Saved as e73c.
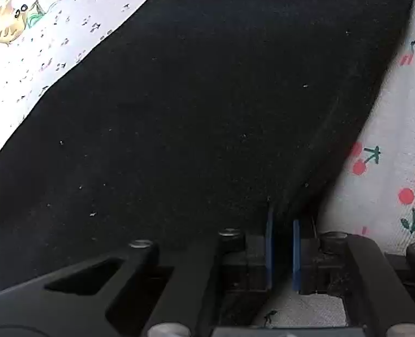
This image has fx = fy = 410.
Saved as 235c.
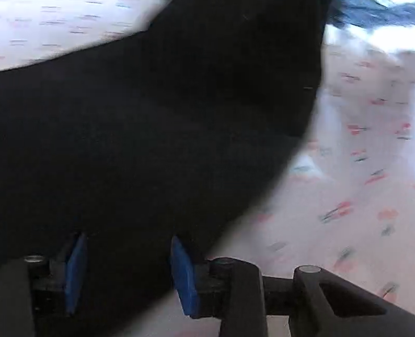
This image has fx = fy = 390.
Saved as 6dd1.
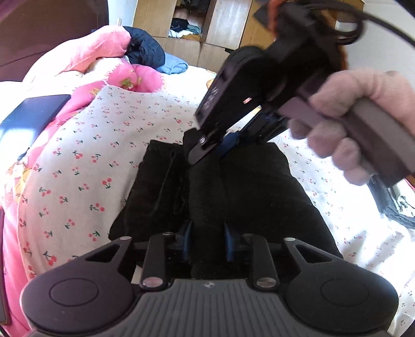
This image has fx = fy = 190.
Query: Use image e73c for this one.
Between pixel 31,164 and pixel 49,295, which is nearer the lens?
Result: pixel 49,295
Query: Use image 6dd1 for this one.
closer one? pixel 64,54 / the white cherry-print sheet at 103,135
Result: the white cherry-print sheet at 103,135
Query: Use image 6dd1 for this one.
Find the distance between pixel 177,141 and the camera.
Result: 33 centimetres
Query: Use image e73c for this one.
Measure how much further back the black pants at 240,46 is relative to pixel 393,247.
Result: 6 centimetres
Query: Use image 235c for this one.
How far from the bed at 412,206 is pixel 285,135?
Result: 9 centimetres
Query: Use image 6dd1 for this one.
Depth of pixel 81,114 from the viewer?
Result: 31 centimetres
